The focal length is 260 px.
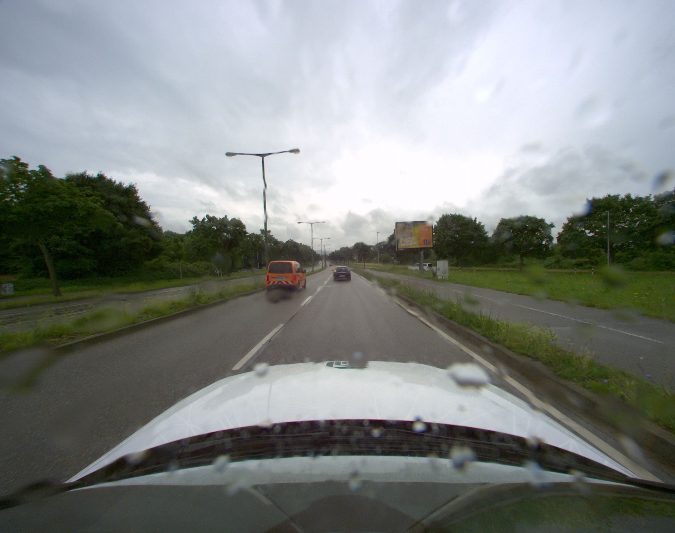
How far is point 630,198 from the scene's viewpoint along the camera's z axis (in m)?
36.9

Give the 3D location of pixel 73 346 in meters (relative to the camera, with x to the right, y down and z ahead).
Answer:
(-4.92, 1.48, 4.91)

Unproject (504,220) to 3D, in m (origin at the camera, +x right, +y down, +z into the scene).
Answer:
(30.63, -8.28, 45.89)

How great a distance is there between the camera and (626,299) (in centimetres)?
722

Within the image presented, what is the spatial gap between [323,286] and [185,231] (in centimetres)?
7781

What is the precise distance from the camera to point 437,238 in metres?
52.6

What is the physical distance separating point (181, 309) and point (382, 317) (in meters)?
6.28

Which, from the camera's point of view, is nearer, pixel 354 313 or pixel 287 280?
pixel 354 313

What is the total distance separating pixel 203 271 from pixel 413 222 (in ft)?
124

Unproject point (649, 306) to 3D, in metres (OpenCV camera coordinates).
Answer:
(7.57, 0.96, 6.03)

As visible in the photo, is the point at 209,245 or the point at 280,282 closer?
the point at 280,282

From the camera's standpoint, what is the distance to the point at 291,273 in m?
13.0

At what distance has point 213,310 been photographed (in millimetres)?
9007

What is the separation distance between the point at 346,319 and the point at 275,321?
192 centimetres

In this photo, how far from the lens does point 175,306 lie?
27.6 feet

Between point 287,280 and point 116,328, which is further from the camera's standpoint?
point 287,280

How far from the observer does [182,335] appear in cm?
578

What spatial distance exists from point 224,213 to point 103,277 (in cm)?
1797

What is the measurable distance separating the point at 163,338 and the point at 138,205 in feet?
110

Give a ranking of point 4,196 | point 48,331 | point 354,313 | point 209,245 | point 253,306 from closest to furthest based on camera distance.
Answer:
1. point 48,331
2. point 354,313
3. point 253,306
4. point 4,196
5. point 209,245

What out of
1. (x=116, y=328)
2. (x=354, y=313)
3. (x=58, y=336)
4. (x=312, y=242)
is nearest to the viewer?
(x=58, y=336)

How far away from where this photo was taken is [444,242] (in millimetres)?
50864

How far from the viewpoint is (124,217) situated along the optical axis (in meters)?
28.7
